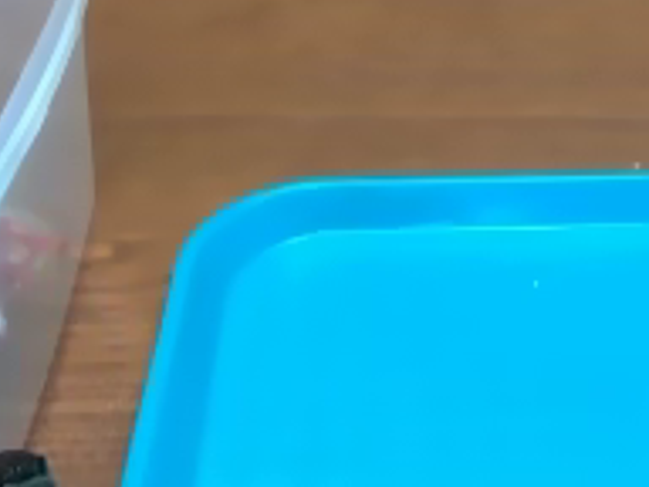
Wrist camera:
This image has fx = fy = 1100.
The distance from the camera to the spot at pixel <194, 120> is 480 millimetres.
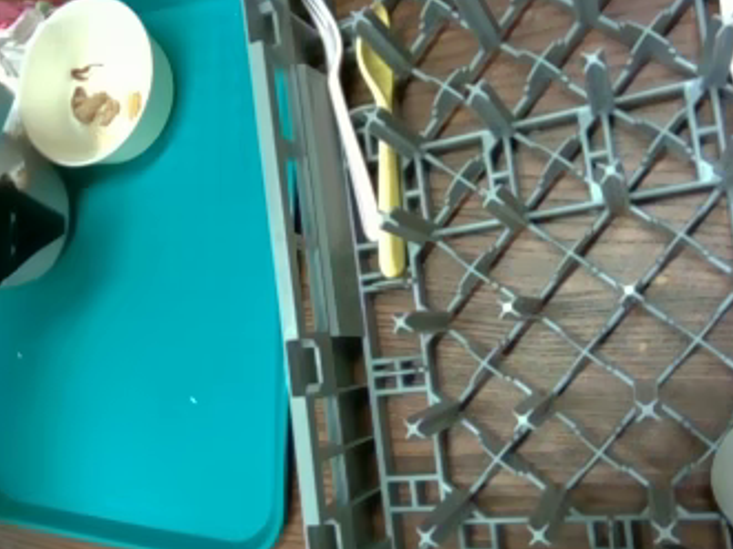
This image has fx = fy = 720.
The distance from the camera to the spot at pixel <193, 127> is 513 millimetres.
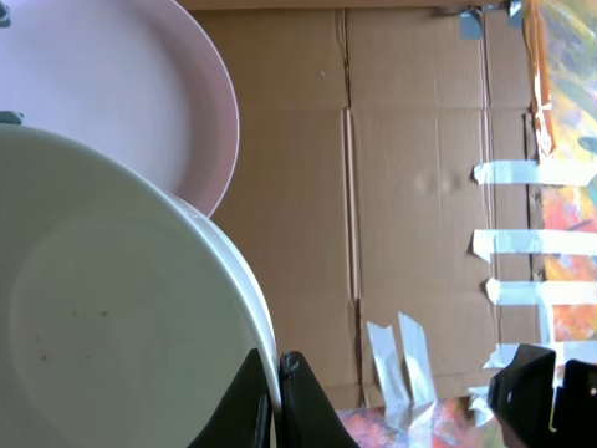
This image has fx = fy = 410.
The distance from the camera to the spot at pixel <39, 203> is 115 millimetres.
